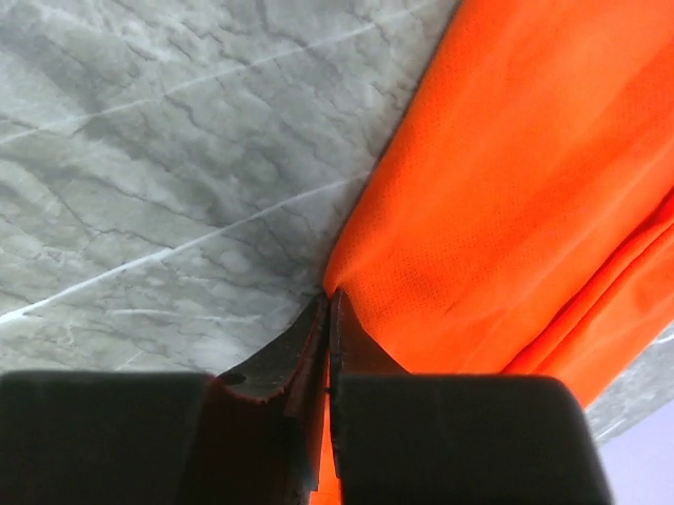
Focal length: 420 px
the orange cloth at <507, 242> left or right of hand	Right.
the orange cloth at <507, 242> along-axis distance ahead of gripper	2.2 centimeters.
